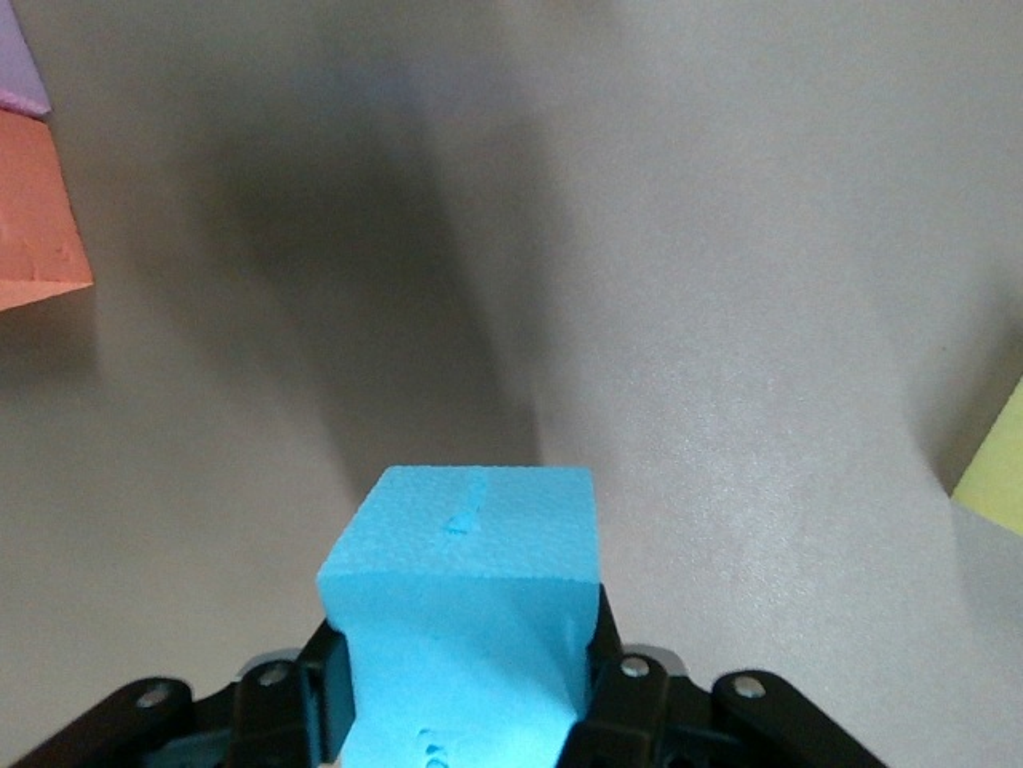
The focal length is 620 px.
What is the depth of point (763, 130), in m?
0.208
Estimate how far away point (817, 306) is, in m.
0.213
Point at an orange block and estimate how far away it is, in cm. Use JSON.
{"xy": [43, 264], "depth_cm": 21.6}
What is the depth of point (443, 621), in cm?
12.4
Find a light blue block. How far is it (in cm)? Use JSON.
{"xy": [459, 583], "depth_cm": 12.2}
